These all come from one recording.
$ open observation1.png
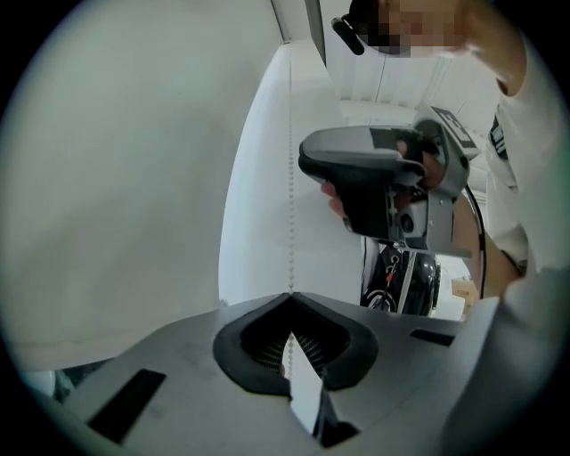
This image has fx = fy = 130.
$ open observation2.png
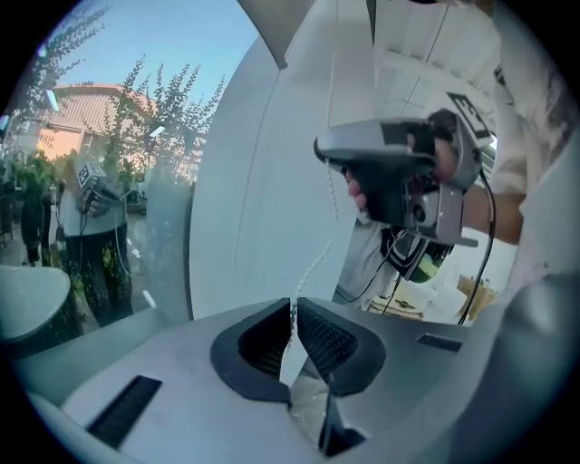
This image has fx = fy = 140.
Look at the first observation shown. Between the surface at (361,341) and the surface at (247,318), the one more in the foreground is the surface at (361,341).
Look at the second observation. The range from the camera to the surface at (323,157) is 0.107 metres.
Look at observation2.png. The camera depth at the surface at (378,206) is 0.128 metres.
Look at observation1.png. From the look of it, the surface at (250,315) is 0.065 metres from the camera.
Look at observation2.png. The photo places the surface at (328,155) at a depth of 0.101 metres.
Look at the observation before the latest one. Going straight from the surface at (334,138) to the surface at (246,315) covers 0.128 metres.
